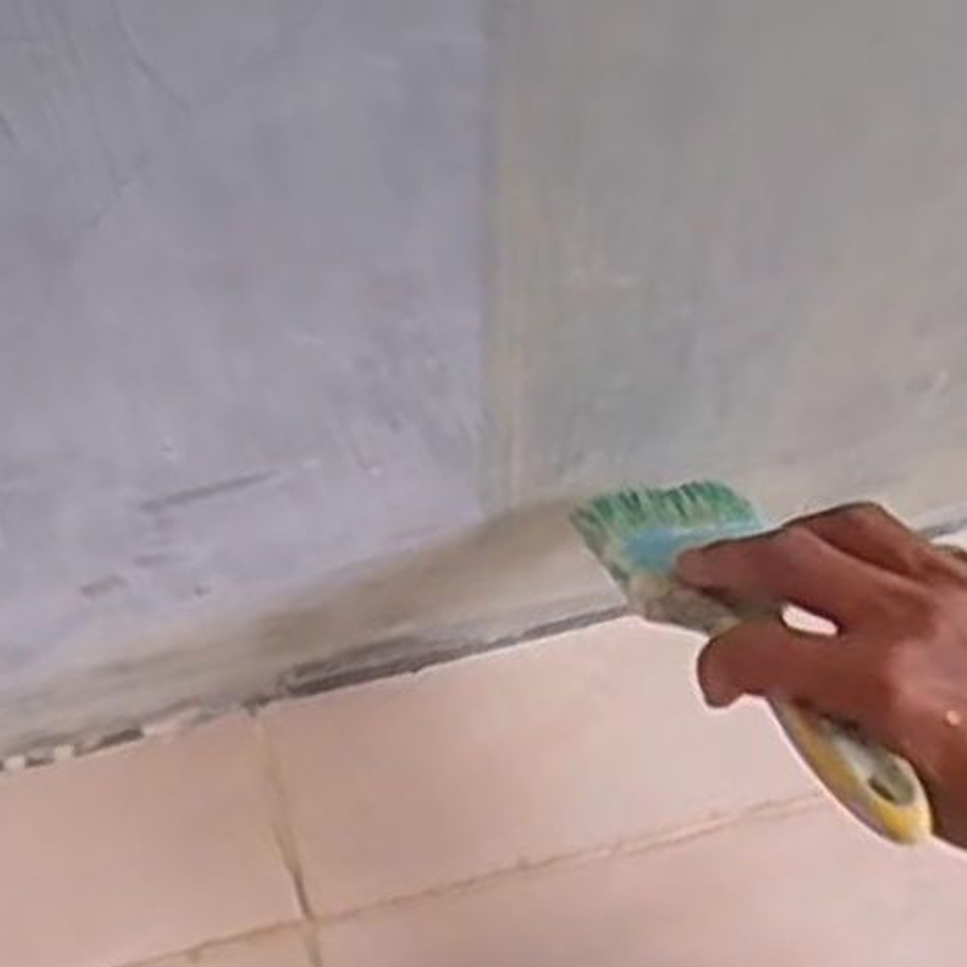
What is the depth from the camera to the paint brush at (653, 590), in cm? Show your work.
Edge pixels: (640, 487), (911, 843)
Physical size across the line of sight ≈ 14.6 cm
Apparent size = √((911 − 640)² + (843 − 487)²) = 447 px
Focal length ≈ 1530 px
Distance = focal length × physical size / apparent size = 1530 × 14.6 / 447 = 50.0 cm
